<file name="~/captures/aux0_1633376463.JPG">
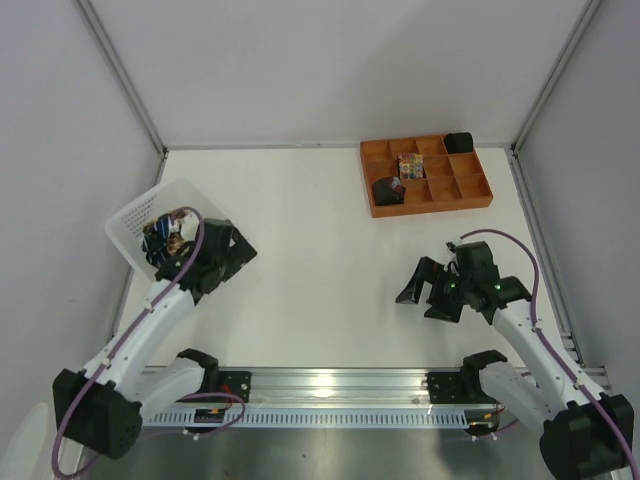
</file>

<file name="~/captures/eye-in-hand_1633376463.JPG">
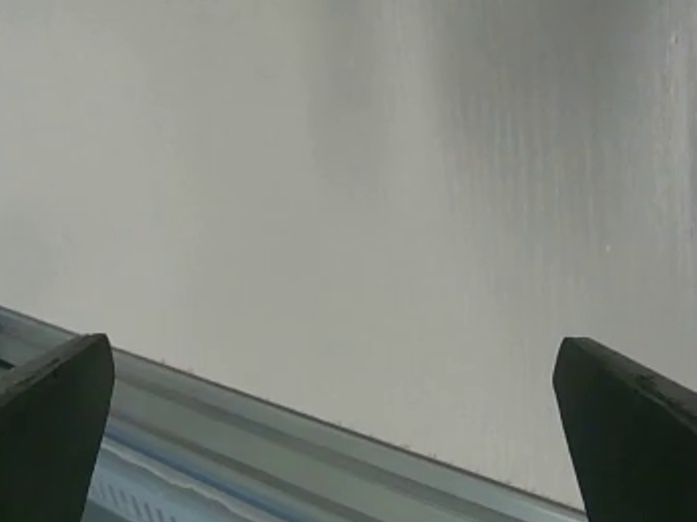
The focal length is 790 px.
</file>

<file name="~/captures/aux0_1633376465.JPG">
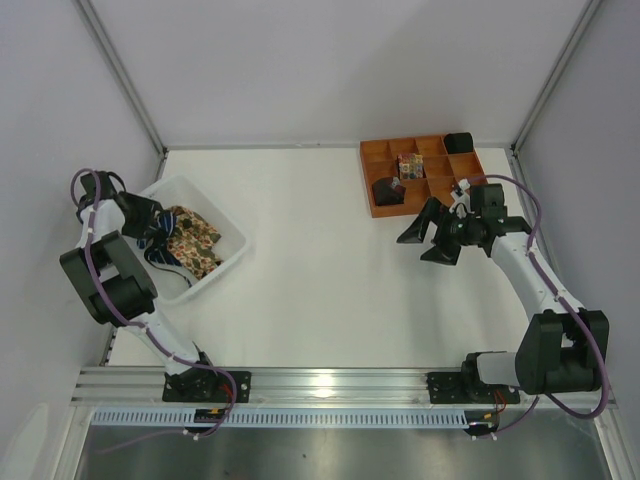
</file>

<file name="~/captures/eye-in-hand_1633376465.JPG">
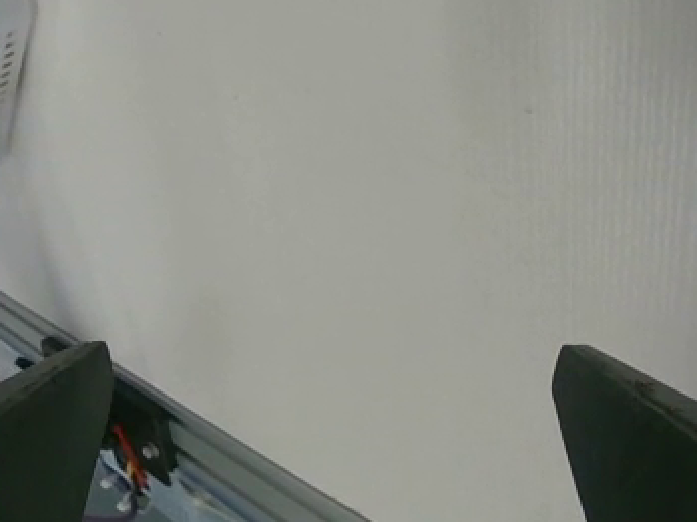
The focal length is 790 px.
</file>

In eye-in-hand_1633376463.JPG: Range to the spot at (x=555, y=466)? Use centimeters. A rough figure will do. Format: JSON {"result_cm": 27}
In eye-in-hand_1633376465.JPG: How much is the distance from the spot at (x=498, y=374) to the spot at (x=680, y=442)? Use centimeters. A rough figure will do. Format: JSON {"result_cm": 26}
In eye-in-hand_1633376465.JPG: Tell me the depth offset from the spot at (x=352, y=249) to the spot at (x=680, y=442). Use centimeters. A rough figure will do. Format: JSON {"result_cm": -29}
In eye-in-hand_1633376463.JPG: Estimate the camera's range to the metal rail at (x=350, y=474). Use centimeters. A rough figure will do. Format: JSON {"result_cm": 34}
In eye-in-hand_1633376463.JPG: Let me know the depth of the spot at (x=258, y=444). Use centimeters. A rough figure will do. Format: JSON {"result_cm": 37}
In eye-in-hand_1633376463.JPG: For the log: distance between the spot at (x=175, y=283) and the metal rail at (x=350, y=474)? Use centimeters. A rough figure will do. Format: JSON {"result_cm": 11}
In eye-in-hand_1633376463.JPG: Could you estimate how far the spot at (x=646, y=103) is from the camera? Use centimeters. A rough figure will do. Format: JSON {"result_cm": 19}
